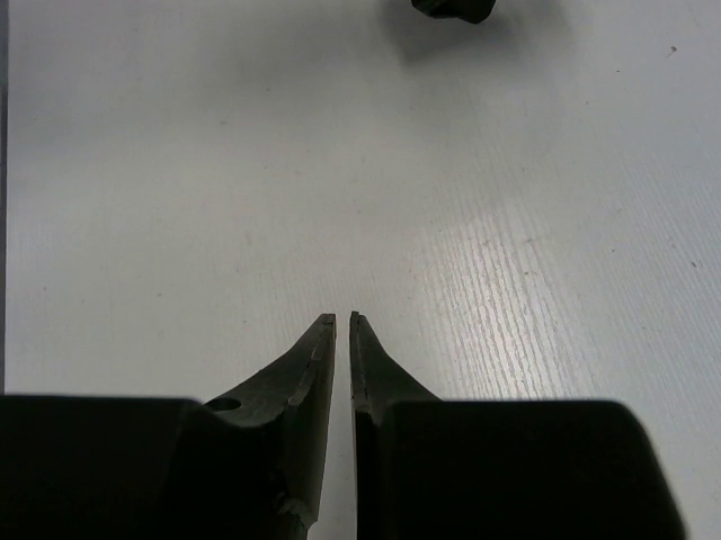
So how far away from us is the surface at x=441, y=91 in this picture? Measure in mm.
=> 323 millimetres
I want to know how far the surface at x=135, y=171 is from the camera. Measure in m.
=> 0.357 metres
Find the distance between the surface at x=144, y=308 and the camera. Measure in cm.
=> 32.5 centimetres
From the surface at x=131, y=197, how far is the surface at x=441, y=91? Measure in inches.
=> 10.1 inches
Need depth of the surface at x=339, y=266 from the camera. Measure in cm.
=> 30.5 centimetres
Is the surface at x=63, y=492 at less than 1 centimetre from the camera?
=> no
